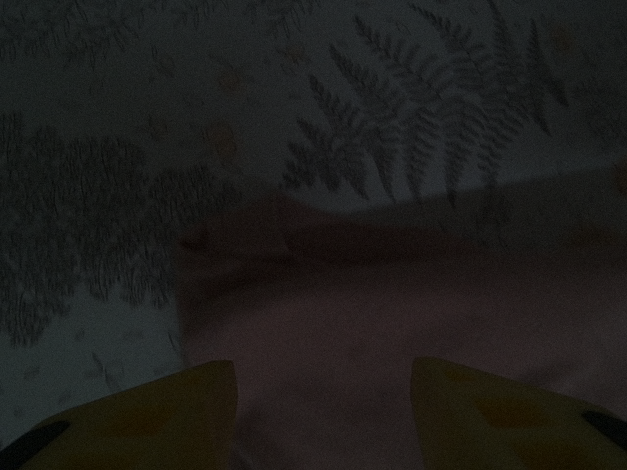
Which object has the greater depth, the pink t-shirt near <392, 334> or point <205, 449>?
The pink t-shirt near <392, 334>.
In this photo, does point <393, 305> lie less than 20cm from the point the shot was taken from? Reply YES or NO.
YES.
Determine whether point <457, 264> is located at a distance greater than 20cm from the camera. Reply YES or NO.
NO.
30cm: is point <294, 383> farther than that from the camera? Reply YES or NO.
NO.
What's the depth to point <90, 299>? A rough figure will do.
15cm.
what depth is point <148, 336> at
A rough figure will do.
15cm.
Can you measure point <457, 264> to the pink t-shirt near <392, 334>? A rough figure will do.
4cm.
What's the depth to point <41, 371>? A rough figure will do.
15cm.
